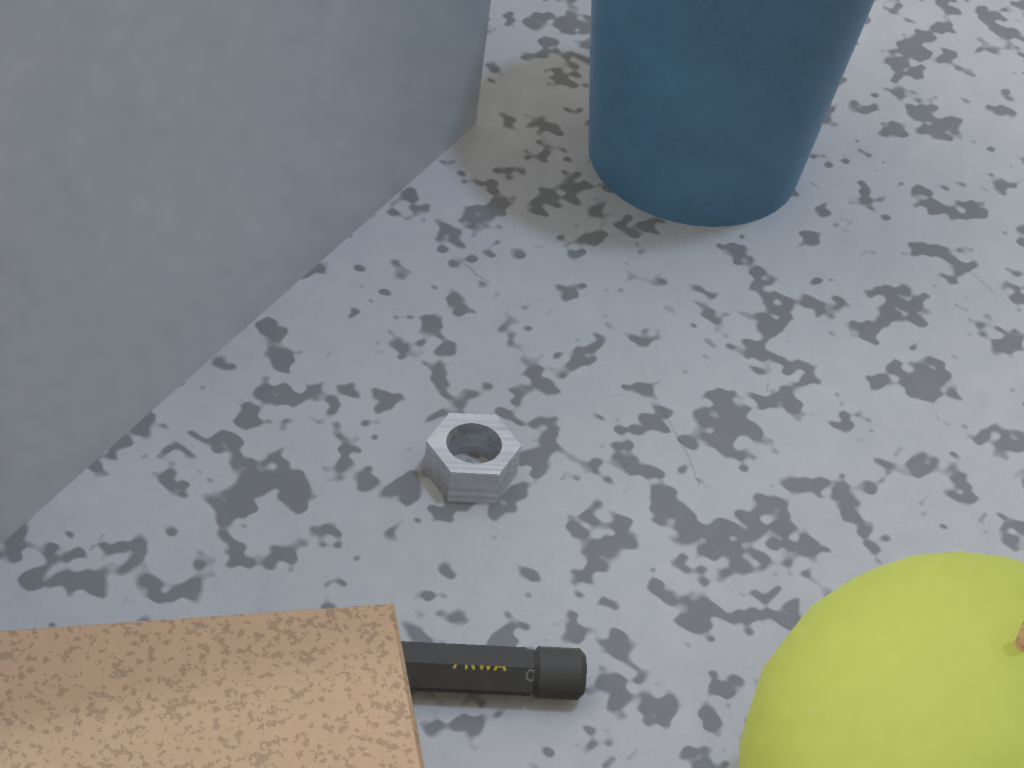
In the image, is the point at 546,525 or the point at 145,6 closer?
the point at 145,6

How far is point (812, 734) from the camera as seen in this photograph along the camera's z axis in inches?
12.96

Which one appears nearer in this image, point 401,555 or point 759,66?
point 401,555

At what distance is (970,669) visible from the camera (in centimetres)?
32.4

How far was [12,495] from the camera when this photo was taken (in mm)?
401

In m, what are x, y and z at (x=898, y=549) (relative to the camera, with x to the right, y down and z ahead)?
(0.076, 0.032, 0.430)

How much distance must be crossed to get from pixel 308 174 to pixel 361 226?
0.117 ft

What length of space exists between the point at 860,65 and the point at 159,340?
0.21 metres

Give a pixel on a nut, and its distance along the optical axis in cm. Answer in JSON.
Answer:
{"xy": [477, 441], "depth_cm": 43.3}

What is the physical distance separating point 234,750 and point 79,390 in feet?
0.37

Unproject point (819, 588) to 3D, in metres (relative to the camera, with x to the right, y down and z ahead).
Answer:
(0.059, 0.039, 0.420)

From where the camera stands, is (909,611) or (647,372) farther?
(647,372)

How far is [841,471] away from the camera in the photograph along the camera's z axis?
0.44 meters

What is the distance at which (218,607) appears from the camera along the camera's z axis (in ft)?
1.31

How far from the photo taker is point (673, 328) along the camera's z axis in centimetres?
46.9

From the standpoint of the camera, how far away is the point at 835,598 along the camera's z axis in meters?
0.35

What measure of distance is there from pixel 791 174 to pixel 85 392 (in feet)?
0.57

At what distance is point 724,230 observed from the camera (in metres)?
0.49
